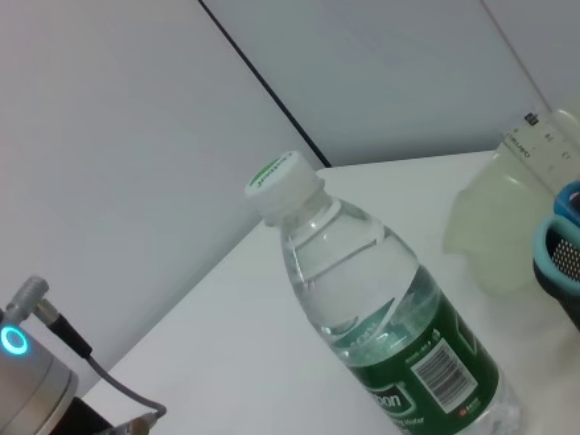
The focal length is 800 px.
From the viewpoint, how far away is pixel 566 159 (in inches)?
12.35

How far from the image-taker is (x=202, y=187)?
907mm

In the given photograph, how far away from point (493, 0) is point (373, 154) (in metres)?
0.314

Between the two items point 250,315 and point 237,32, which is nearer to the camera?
point 250,315

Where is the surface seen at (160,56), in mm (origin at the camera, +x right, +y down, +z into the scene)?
(-141, -176, 878)

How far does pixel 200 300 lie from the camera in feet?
2.770

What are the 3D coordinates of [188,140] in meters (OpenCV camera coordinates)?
(-0.114, -0.086, 0.897)

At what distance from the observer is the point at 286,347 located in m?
0.630

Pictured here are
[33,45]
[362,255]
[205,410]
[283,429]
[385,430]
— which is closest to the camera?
[362,255]

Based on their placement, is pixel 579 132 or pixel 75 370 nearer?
pixel 579 132

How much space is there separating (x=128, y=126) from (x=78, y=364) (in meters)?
0.256

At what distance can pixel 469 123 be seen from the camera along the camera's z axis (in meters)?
0.701

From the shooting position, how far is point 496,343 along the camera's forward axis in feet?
1.513

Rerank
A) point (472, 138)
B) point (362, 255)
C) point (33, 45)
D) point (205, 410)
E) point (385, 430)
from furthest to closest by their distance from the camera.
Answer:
point (33, 45) > point (472, 138) > point (205, 410) > point (385, 430) > point (362, 255)

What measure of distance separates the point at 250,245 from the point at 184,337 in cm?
14.3

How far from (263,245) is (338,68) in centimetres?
20.5

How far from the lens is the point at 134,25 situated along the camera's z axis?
86.4cm

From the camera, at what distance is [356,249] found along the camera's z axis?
35.8 centimetres

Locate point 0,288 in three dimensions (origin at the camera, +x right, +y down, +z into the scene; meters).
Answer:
(-0.287, 0.071, 0.808)

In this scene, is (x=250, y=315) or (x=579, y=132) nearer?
(x=579, y=132)

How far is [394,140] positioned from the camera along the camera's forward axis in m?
0.818

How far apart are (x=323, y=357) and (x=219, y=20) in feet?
1.528

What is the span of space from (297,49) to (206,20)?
137 mm
